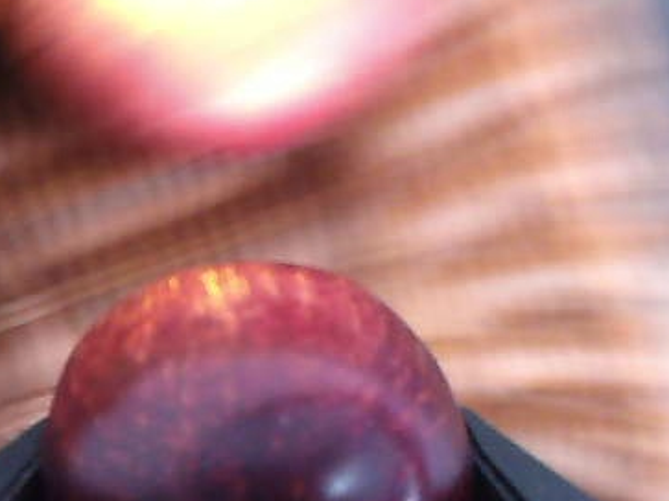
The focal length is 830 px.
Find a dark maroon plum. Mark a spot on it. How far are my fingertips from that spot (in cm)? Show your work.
Where the fingertips would meet: pixel (265, 437), depth ≈ 12.3 cm
Dark maroon plum: pixel (258, 452), depth ≈ 9.2 cm
Forward = object depth − fingertip depth = 9.2 − 12.3 = -3.1 cm
Right of the fingertips ≈ -0.1 cm
Down from the fingertips ≈ -0.6 cm
Straight-line distance = √(forward² + right² + down²) = √((-3.1)² + (-0.1)² + (-0.6)²) = 3.2 cm
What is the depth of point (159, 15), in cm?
12.9
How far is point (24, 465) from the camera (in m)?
0.106
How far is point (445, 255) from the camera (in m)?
0.190
